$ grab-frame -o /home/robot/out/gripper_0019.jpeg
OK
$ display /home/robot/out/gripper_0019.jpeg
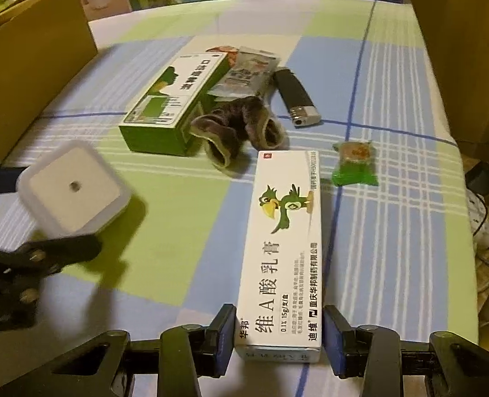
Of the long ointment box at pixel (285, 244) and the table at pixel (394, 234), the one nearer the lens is the long ointment box.
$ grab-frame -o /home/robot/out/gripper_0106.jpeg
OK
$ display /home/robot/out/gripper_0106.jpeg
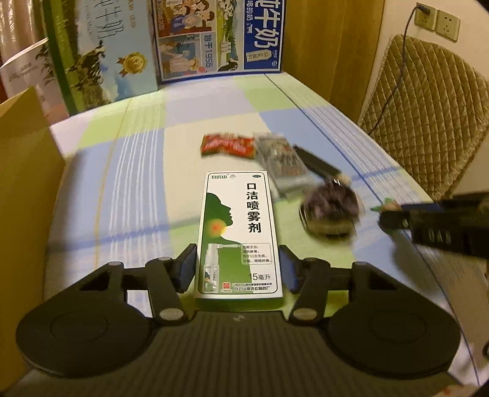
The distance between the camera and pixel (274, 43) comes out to 42.7 cm.
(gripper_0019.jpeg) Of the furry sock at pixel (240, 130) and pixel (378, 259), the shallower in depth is pixel (378, 259).
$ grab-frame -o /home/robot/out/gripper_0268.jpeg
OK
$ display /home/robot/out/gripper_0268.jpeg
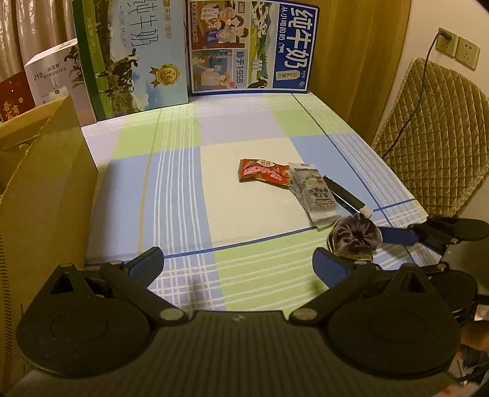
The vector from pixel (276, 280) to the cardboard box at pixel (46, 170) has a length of 23.5 cm.
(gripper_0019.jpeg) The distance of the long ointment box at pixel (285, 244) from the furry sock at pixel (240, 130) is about 12.4 cm.
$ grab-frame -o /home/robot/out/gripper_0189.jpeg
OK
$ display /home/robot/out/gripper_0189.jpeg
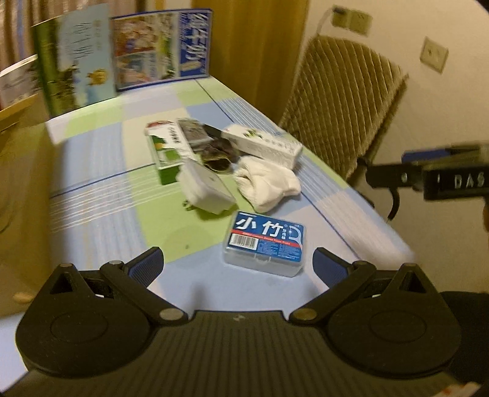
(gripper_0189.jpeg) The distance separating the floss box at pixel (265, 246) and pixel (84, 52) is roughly 58.8 cm.
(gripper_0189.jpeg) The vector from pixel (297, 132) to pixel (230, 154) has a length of 68.0 cm.
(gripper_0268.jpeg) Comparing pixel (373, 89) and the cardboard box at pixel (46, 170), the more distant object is pixel (373, 89).
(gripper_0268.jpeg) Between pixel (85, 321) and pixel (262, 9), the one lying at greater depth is pixel (262, 9).
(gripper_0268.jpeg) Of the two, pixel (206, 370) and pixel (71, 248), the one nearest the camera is pixel (206, 370).
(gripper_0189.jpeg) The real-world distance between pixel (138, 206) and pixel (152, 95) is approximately 37.6 cm.
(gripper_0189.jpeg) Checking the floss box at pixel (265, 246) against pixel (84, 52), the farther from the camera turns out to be pixel (84, 52).
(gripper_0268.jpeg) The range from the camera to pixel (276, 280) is 20.2 cm.
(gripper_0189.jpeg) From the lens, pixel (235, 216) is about 24.7 cm away.
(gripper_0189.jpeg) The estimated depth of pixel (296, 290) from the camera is 22.2 cm.
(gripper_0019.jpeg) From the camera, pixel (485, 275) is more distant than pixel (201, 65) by 16.6 cm.
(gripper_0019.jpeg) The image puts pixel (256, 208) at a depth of 16.7 cm.
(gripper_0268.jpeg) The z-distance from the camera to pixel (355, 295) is 6.8 cm.
